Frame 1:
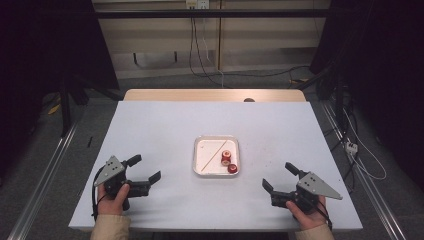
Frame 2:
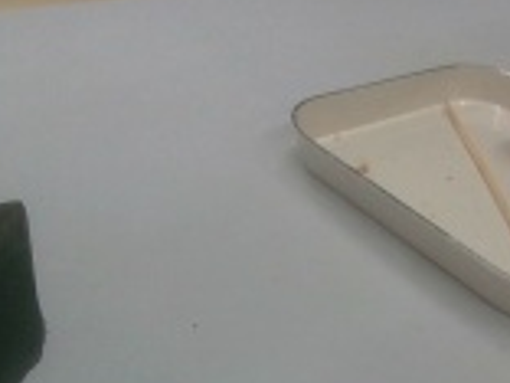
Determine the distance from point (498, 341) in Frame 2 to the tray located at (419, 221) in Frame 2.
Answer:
47 millimetres
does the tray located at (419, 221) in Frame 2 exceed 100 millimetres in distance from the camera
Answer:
Yes
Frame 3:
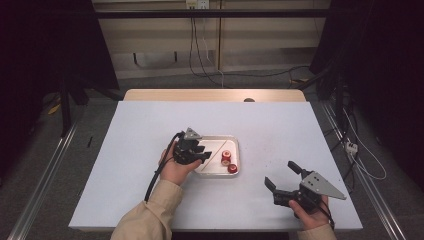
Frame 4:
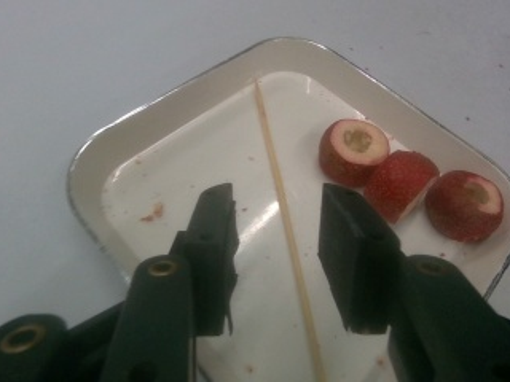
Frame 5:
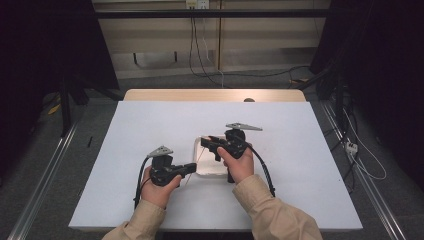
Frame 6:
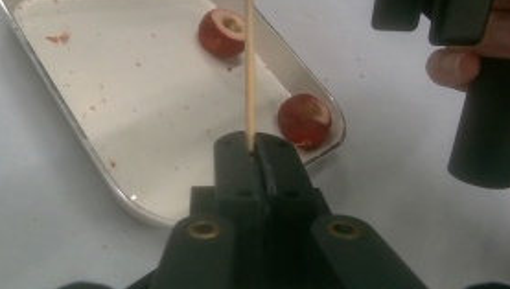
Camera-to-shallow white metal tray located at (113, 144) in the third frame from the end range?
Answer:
148 millimetres
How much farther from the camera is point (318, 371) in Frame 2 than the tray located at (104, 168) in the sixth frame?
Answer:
68 millimetres
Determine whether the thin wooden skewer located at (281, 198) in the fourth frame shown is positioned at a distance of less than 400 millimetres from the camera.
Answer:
Yes
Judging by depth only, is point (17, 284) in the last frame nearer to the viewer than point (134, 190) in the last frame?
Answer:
Yes
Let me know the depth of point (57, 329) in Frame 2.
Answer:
208 millimetres
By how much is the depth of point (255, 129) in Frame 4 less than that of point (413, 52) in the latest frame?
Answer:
238 millimetres
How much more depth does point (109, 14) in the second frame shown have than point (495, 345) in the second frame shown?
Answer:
201 millimetres
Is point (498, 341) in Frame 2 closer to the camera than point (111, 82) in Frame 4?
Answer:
No
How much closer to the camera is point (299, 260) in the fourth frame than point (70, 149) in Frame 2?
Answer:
151 millimetres
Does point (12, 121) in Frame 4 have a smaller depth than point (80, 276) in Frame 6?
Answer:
No
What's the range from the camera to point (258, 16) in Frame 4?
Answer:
225 millimetres
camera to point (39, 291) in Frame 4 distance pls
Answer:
126 millimetres
